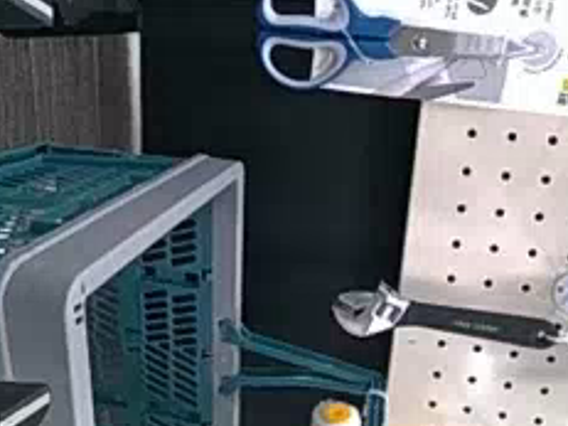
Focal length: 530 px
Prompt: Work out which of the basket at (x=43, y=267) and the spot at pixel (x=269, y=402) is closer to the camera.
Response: the basket at (x=43, y=267)

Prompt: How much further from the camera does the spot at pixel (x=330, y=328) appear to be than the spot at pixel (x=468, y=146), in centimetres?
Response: 12.6 cm

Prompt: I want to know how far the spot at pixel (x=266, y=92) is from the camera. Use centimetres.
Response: 48.8 cm

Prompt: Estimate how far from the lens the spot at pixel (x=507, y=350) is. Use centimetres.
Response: 43.1 cm

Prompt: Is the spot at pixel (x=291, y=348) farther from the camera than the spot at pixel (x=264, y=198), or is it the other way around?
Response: the spot at pixel (x=264, y=198)

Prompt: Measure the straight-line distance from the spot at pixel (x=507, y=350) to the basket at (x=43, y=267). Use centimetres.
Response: 37.5 cm

